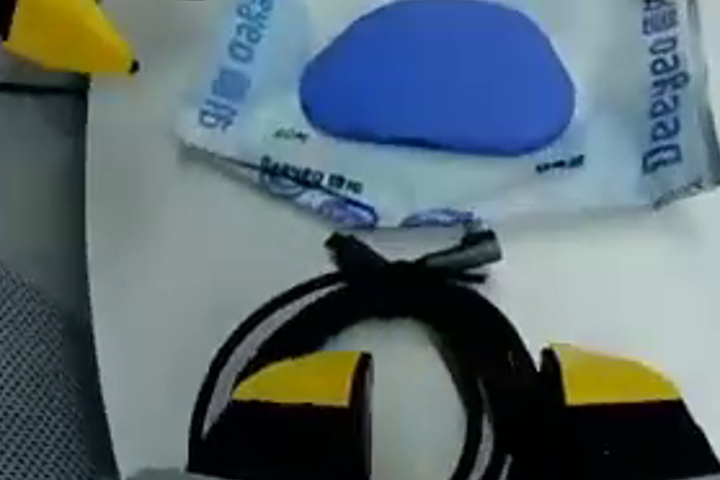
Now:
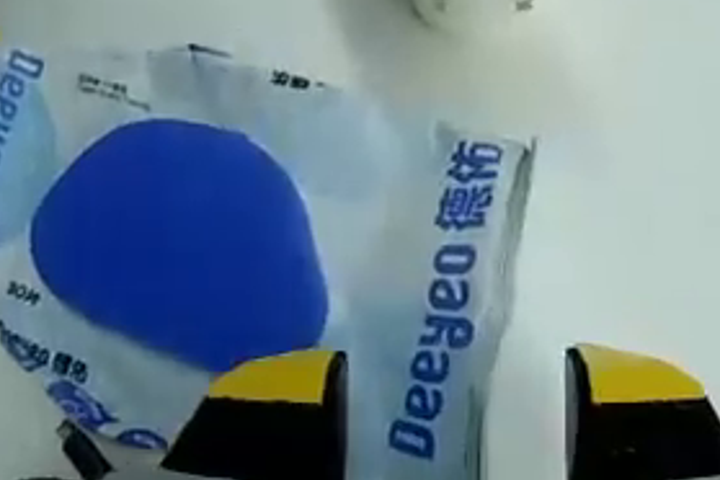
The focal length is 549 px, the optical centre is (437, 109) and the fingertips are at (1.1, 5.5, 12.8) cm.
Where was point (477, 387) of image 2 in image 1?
[701, 106]
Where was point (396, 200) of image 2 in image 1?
[610, 28]
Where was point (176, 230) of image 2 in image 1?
[447, 64]
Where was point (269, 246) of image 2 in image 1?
[524, 65]
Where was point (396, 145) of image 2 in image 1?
out of view
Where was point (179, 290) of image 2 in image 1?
[456, 101]
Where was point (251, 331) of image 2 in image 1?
[522, 118]
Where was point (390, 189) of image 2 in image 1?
[605, 23]
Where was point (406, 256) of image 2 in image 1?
[626, 56]
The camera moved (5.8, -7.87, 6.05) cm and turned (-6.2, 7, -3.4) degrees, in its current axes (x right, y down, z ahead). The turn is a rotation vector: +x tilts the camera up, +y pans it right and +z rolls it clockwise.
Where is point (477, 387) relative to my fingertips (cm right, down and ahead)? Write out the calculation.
In image 1: (701, 106)
Lens distortion: large, but it mostly cancels out here
Corrected for the turn = (701, 106) rotated by (6.2, -7, 3.4) degrees = (625, 61)
Shift in y = 61 − 387 = -326 px
Pixels from centre = 61 − 109 = -48 px
Depth = (focal length × move down − pixels from centre × move ahead) ÷ shift = (549 × (-7.87) − (-48) × 6.05) ÷ (-326) = (-4320.63 − (-290.4)) ÷ (-326) = -4030.23 ÷ (-326) = 12.4 cm
Right of the camera ≈ 1.0 cm
Down from the camera ≈ 6.9 cm
From the fingertips = (right, down, depth) − fingertips = (1.0, 6.9, 12.4) − (1.1, 5.5, 12.8) = (-0.1, 1.4, -0.4) cm
Between the fingers? maybe
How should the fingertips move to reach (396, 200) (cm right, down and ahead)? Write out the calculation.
In image 1: (610, 28)
Lens distortion: small
Corrected for the turn = (610, 28) rotated by (6.2, -7, 3.4) degrees = (548, -22)
Shift in y = -22 − 200 = -222 px
Pixels from centre = -22 − 109 = -131 px
Depth = (focal length × move down − pixels from centre × move ahead) ÷ shift = (549 × (-7.87) − (-131) × 6.05) ÷ (-222) = (-4320.63 − (-792.55)) ÷ (-222) = -3528.08 ÷ (-222) = 15.9 cm
Right of the camera = (x − centre x) × depth ÷ focal length = (396 − 437) × 15.9 ÷ 549 = -1.2 cm
Down from the camera = (y − centre y) × depth ÷ focal length = (200 − 109) × 15.9 ÷ 549 = 2.6 cm
From the fingertips = (right, down, depth) − fingertips = (-1.2, 2.6, 15.9) − (1.1, 5.5, 12.8) = (-2.3, -2.9, 3.1) cm
Between the fingers? no
